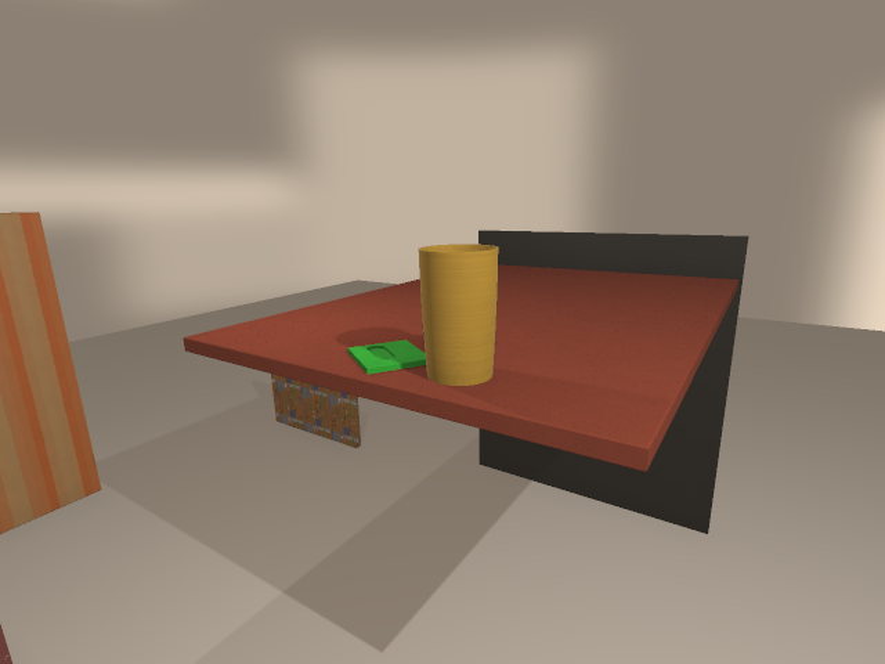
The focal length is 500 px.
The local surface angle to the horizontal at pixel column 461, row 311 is 88 degrees.
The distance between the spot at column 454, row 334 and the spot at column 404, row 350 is 183 millimetres.
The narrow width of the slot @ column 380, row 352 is 32 millimetres.
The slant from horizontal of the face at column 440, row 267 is 89 degrees.
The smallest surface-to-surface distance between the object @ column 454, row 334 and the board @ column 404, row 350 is 16 millimetres.
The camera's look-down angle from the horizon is 15 degrees.
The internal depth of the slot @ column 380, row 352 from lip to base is 5 millimetres.
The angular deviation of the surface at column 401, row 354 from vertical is 89 degrees.
